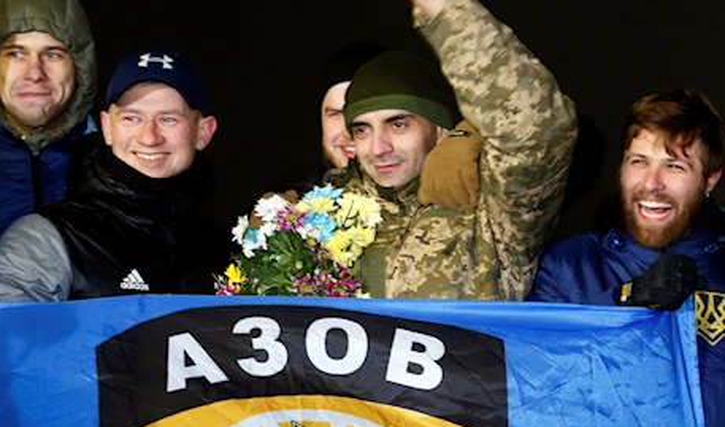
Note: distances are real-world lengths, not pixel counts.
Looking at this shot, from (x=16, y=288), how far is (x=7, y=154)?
2.79 feet

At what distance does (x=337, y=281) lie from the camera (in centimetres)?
324

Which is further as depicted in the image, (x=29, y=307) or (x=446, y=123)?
(x=446, y=123)

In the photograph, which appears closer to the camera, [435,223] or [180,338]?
[180,338]

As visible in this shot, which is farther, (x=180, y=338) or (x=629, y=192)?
(x=629, y=192)

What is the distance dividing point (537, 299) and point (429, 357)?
602 millimetres

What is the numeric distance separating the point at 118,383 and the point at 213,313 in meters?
0.22

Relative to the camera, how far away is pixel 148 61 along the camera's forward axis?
3.60 m

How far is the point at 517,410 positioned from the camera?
280 centimetres

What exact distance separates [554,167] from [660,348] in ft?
1.63

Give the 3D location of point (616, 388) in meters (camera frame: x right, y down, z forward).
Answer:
(0.48, 0.33, 2.80)

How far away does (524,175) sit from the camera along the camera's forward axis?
3098mm

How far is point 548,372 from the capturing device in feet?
9.23

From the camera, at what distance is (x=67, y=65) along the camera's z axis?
3.98 meters

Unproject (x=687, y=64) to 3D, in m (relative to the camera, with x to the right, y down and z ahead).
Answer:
(1.13, -0.52, 5.16)

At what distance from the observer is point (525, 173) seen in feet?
10.2

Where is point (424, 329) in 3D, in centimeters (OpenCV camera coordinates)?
(12, 22, 282)

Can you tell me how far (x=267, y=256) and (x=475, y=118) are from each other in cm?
55

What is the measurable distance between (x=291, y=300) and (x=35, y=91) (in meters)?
1.37

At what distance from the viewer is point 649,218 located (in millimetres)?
3378

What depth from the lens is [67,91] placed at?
13.0ft
